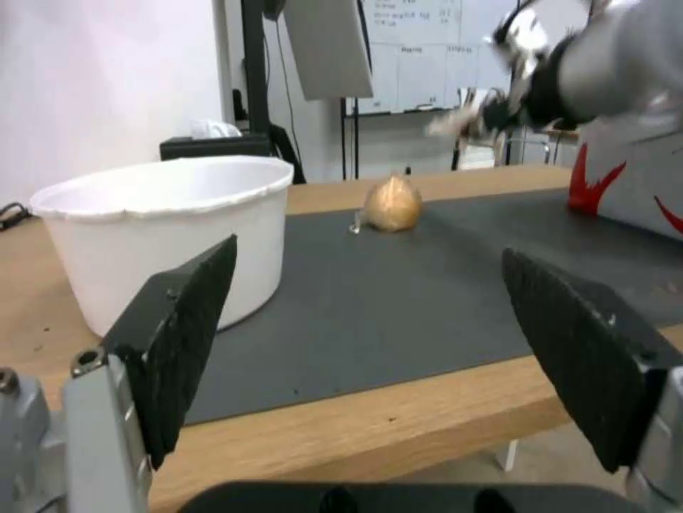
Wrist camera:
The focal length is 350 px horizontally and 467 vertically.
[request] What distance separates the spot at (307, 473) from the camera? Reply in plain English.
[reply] The spot at (307, 473) lies at roughly 20 centimetres from the camera.
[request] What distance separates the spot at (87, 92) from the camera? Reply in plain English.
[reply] The spot at (87, 92) lies at roughly 68 centimetres from the camera.
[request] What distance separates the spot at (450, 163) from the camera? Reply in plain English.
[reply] The spot at (450, 163) lies at roughly 338 centimetres from the camera.
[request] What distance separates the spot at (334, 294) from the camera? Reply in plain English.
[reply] The spot at (334, 294) lies at roughly 35 centimetres from the camera.
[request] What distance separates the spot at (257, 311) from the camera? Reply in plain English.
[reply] The spot at (257, 311) lies at roughly 33 centimetres from the camera.
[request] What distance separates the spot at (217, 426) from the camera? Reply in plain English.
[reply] The spot at (217, 426) lies at roughly 22 centimetres from the camera.
